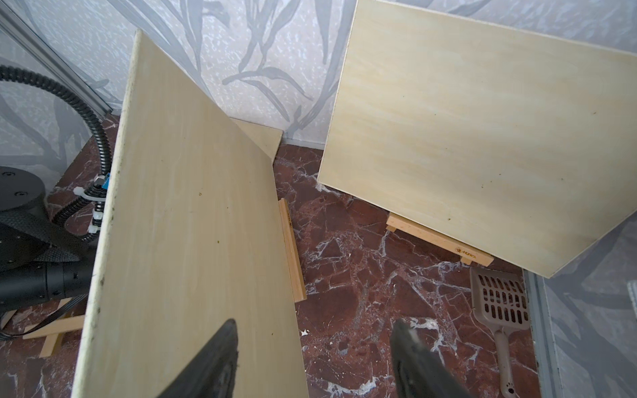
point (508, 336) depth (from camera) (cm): 42.1
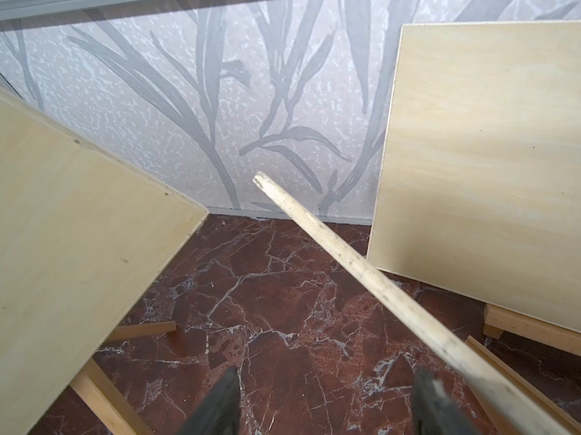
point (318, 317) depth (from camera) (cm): 44.3
